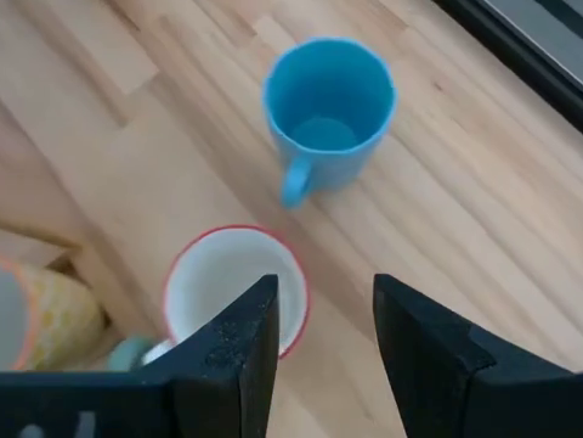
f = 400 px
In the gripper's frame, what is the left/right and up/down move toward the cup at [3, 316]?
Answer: 21.2 cm to the left / 10.1 cm down.
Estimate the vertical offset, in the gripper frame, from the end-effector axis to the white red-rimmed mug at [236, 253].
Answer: 4.3 cm down.
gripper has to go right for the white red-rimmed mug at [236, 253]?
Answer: No.
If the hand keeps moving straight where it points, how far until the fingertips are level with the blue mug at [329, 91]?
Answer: 24.1 cm.
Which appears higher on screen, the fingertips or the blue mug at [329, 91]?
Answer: The blue mug at [329, 91].
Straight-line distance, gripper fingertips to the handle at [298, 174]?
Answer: 16.1 cm.
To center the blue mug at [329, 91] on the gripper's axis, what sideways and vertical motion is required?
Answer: 1.8 cm to the right / 4.1 cm up.
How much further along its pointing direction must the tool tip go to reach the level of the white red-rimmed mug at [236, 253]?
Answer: 11.3 cm.
